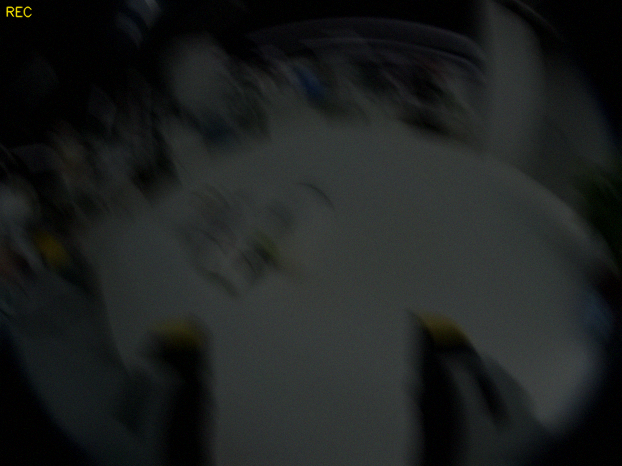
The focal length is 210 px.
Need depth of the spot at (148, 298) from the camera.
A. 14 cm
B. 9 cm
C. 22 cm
C. 22 cm
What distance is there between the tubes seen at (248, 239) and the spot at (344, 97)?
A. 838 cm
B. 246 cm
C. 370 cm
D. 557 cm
B. 246 cm
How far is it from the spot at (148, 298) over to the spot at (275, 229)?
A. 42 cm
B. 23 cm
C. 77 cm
B. 23 cm
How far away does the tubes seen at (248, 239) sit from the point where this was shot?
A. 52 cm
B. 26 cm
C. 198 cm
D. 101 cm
B. 26 cm
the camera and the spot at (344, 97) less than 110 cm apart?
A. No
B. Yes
A. No
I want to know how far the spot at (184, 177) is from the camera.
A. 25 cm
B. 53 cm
B. 53 cm
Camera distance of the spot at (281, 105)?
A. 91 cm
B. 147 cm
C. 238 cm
C. 238 cm
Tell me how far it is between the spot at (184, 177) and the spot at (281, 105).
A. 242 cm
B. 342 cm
A. 242 cm
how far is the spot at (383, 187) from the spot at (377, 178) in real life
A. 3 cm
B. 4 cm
B. 4 cm
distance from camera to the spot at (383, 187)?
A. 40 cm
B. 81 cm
A. 40 cm
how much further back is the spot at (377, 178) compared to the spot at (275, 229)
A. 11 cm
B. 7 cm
A. 11 cm
